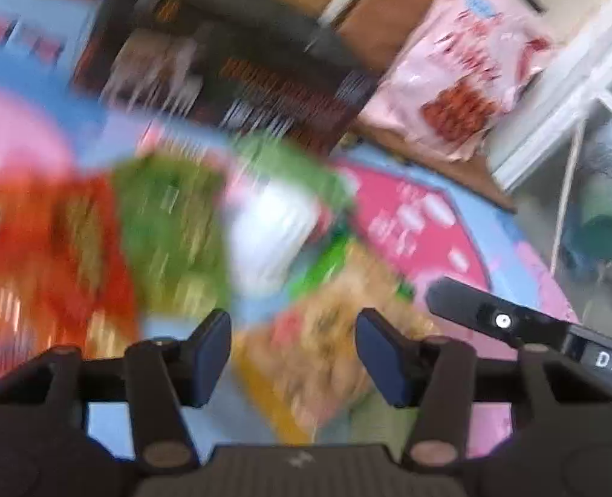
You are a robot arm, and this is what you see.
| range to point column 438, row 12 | 0.437 m |
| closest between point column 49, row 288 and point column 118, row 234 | Point column 49, row 288 |
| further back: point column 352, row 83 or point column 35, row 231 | Point column 352, row 83 |
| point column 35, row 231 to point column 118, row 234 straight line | 0.038 m |
